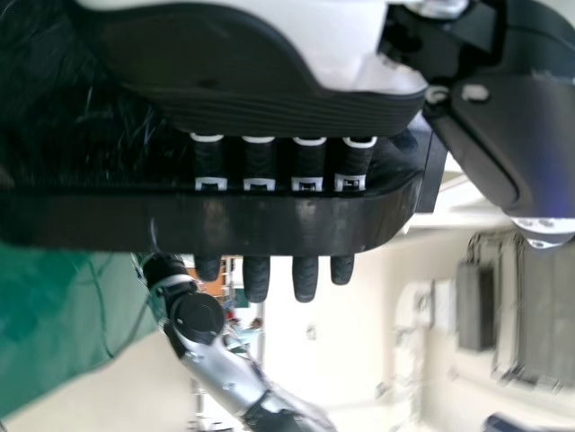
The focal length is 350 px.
Q: distance from camera to the surface at (224,352)? Give it in meters.
A: 0.361 meters
Q: depth of the surface at (101,335)
Give it in meters.
A: 0.419 meters
Q: Can you measure the surface at (89,347) to the surface at (149,274)? Give it in meters.
A: 0.133 meters
Q: What distance is there between the surface at (184,280) and the surface at (224,352)? Give it in meters.
A: 0.101 meters
Q: So how far away from us is the surface at (89,347) in this picture? Give it in meters.
A: 0.386 meters
Q: State how much farther from the camera the surface at (149,274) is than the surface at (245,382). Give it in meters.
A: 0.071 meters
Q: How far does the surface at (184,280) lie from the point of view of this shot? Give it in meters.
A: 0.407 meters
